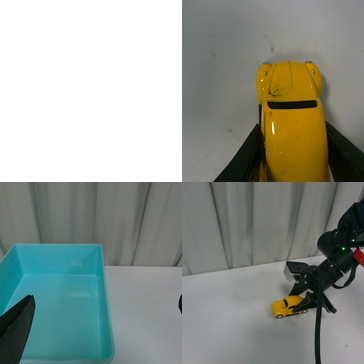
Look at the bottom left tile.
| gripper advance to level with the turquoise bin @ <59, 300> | 26 centimeters. |
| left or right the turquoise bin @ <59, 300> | Left. |
